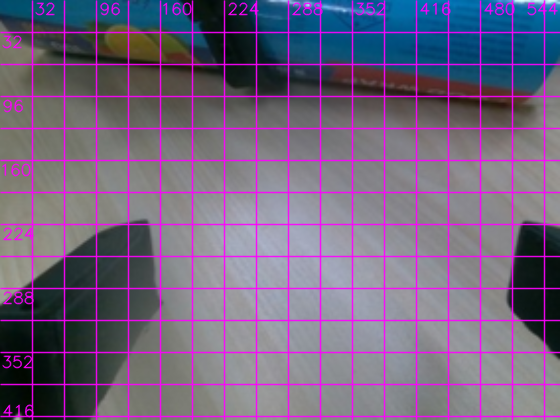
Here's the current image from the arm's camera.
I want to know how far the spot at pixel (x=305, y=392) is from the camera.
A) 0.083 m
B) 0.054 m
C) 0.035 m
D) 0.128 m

D

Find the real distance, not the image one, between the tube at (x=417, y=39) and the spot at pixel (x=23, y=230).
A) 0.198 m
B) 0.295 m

A

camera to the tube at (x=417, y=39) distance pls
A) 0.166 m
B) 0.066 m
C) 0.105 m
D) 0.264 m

A

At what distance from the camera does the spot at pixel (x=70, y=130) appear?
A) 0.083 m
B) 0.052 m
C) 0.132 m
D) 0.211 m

D

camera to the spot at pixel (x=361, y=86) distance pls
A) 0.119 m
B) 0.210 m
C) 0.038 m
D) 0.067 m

B

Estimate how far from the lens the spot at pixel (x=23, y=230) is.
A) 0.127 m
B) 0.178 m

B

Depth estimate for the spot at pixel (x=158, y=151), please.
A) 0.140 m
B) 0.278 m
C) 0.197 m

C

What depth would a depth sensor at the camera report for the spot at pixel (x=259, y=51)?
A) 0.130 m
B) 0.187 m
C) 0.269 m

B

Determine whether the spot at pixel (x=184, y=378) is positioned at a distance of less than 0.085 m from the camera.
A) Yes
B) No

B

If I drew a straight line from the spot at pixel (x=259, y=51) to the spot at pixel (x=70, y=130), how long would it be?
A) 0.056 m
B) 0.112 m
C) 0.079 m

B

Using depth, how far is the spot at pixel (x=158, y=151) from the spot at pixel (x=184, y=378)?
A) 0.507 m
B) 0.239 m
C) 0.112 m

C

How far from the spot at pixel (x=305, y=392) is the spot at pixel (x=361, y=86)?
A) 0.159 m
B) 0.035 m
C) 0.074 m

A

